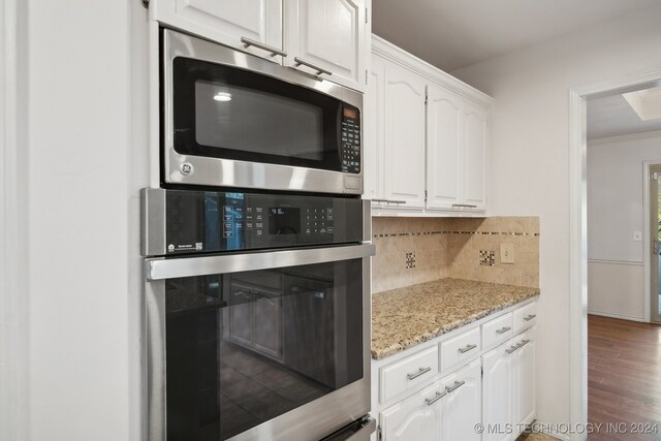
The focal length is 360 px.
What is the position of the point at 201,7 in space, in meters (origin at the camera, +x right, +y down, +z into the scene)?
(-0.29, -0.47, 0.81)

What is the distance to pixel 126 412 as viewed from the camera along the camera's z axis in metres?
0.71

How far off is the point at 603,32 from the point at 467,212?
4.14ft

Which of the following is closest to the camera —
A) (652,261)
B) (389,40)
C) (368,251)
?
(368,251)

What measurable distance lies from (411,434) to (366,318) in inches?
22.4

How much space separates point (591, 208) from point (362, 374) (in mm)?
5132

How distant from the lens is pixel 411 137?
6.14 ft

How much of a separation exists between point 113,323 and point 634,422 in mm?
3125

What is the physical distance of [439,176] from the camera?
2.05 metres

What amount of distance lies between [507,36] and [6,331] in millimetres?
2630

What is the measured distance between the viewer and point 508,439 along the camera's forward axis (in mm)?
2047

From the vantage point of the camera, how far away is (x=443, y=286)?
241cm

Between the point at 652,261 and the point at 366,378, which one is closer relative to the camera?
the point at 366,378

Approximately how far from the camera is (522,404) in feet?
7.07

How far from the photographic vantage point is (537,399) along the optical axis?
2324 mm

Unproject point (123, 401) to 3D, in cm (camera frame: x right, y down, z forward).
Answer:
(-40, 35, 71)

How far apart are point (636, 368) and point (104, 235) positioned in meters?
4.21

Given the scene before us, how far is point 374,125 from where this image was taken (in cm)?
166

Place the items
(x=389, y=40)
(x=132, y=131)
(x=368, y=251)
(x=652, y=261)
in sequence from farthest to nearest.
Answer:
1. (x=652, y=261)
2. (x=389, y=40)
3. (x=368, y=251)
4. (x=132, y=131)

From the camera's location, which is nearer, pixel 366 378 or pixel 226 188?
pixel 226 188

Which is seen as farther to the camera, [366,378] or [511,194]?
[511,194]

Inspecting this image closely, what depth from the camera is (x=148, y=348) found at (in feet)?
2.39

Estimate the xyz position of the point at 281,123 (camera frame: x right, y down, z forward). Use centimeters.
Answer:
(-13, -25, 95)
